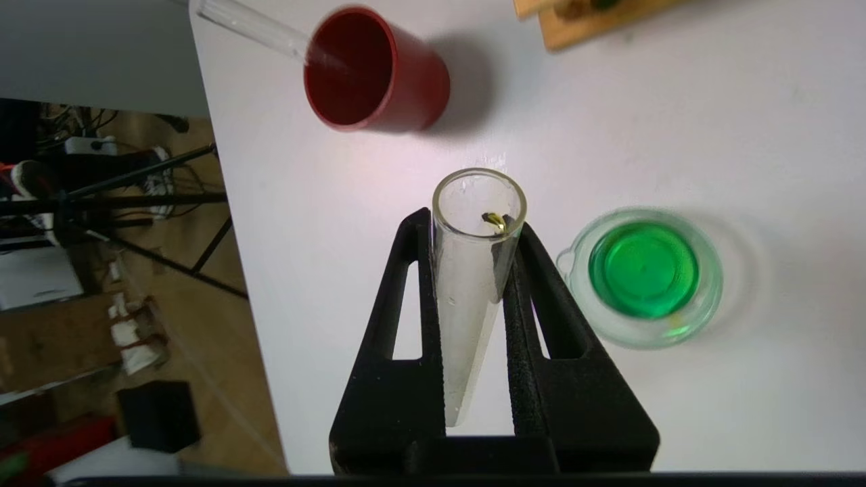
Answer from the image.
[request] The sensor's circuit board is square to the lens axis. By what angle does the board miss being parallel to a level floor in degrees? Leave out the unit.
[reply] 30
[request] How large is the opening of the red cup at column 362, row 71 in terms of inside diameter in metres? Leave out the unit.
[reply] 0.08
